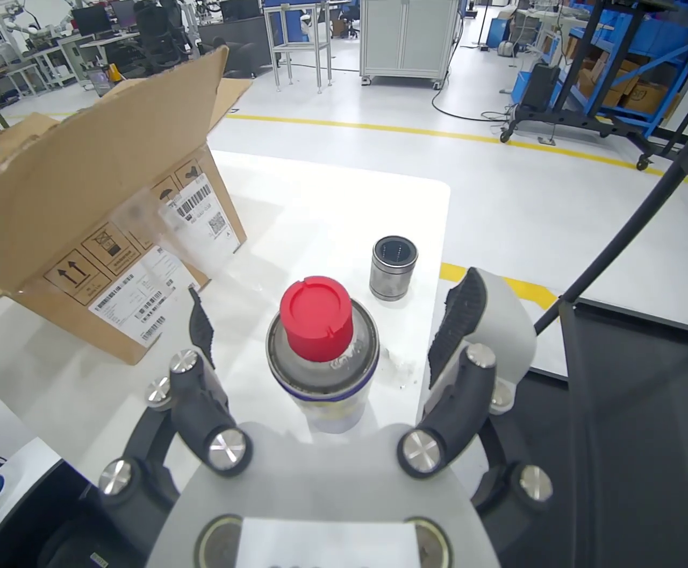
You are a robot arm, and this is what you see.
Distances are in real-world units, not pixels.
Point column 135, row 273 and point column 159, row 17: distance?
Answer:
~4.47 m
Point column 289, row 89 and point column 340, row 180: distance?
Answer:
~3.32 m
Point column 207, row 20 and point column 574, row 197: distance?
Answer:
~4.65 m
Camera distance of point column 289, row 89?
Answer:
~3.04 m
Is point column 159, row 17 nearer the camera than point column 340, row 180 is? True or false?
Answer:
false
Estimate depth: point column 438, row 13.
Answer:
~2.39 m
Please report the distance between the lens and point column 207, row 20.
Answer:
~3.18 m
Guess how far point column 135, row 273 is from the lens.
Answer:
~0.27 m
